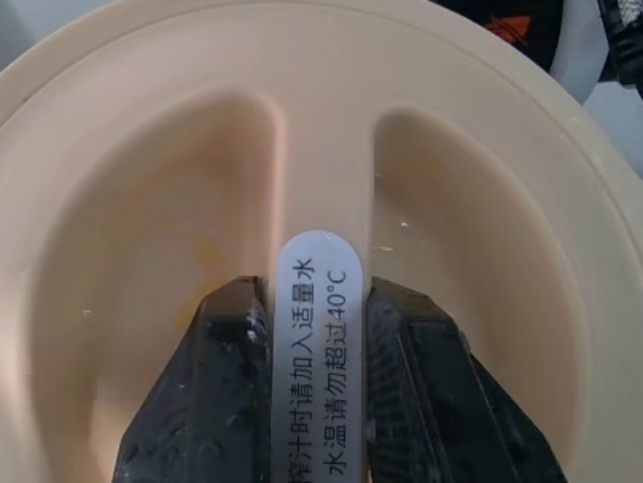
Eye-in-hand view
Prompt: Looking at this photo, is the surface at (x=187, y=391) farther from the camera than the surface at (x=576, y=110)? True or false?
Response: False

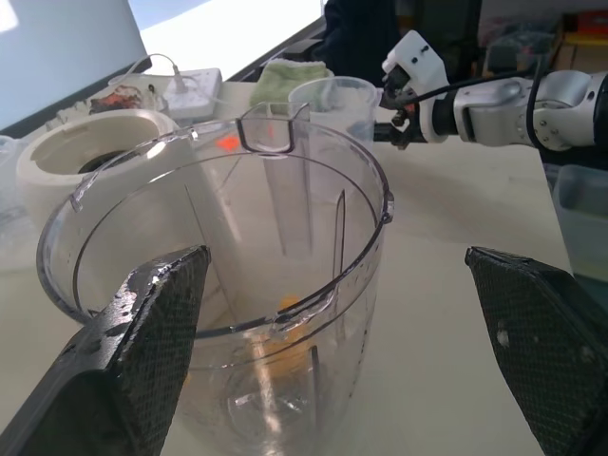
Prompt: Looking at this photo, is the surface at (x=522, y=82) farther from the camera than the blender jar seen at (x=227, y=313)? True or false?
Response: True

